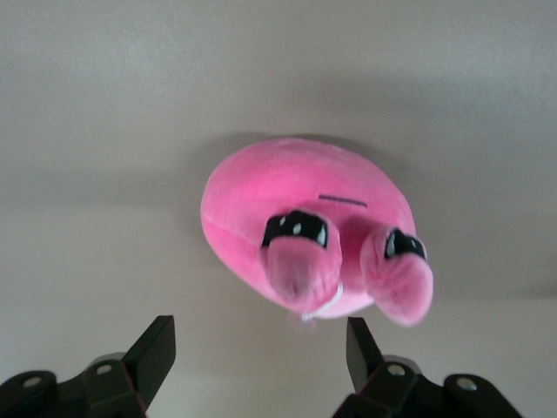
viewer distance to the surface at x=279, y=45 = 12.1 inches
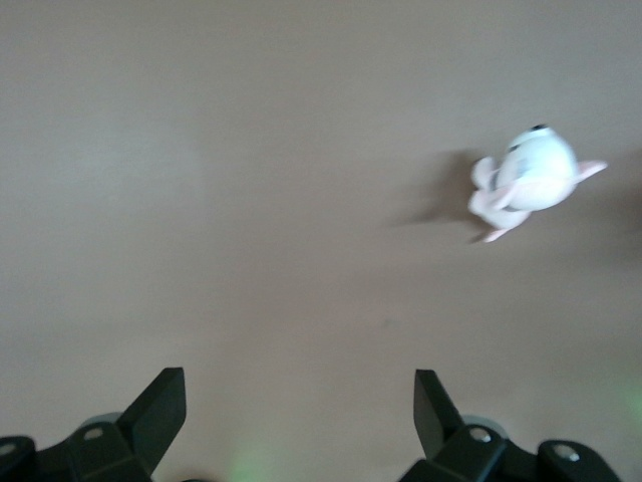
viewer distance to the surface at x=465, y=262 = 26.9 inches
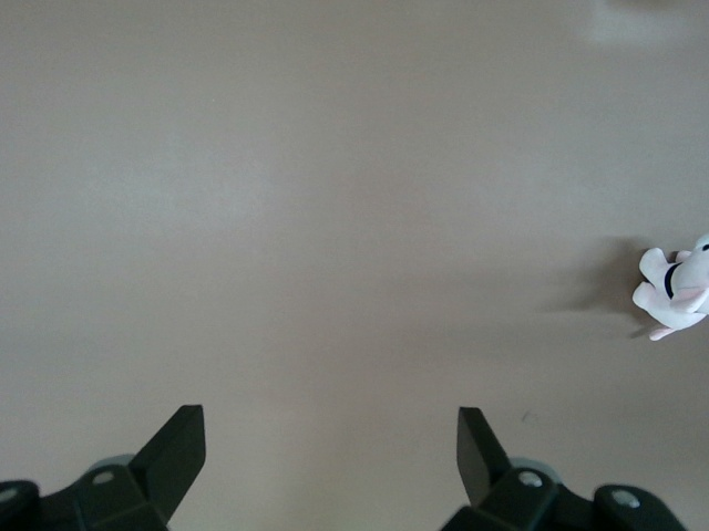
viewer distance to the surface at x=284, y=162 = 24.6 inches
